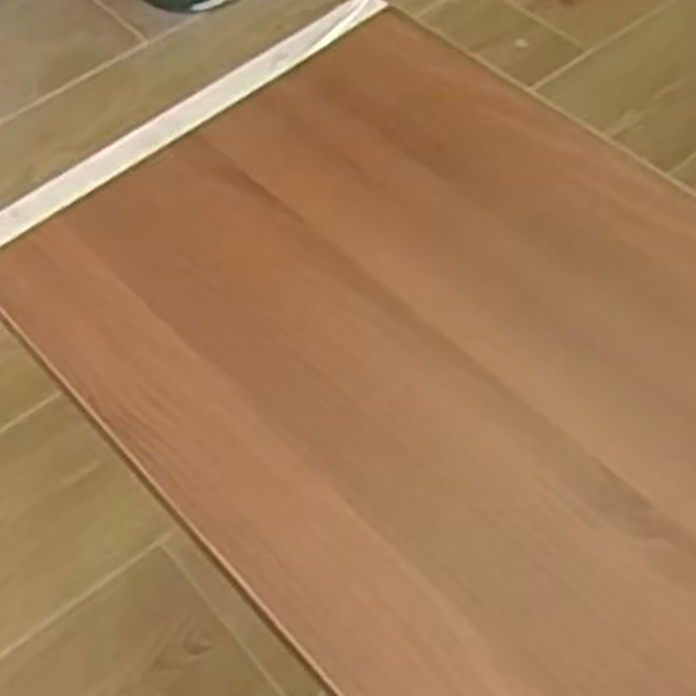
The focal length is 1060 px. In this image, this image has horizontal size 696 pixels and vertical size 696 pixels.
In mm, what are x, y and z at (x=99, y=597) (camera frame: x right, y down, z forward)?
(-216, 217, 914)

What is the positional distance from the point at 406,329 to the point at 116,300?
0.159 metres

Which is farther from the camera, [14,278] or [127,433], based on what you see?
[14,278]

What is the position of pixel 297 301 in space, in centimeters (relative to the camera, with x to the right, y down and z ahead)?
(-2.7, -2.5, 57.3)

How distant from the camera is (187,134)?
2.131ft

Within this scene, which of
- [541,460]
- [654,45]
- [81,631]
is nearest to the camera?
[541,460]

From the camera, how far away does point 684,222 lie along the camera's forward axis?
595 millimetres

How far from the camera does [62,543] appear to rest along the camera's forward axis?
0.944 metres

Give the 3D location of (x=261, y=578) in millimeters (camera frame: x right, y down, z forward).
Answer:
(-40, 105, 483)

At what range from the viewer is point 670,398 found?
20.78 inches

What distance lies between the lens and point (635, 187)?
0.612 m

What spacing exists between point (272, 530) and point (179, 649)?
43.7 cm

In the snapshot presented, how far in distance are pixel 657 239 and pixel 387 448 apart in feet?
0.632

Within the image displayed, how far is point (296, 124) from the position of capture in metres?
0.650

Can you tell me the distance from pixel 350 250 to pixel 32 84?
0.838m

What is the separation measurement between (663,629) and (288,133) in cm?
35.3

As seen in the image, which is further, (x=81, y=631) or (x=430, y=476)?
(x=81, y=631)

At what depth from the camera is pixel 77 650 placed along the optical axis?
2.907 feet

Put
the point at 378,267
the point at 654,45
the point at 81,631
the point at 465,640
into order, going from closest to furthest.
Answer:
1. the point at 465,640
2. the point at 378,267
3. the point at 81,631
4. the point at 654,45

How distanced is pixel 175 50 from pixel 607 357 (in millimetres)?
906

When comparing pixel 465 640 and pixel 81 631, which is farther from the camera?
pixel 81 631

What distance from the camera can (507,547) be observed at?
0.491 meters

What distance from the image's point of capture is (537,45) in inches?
49.54
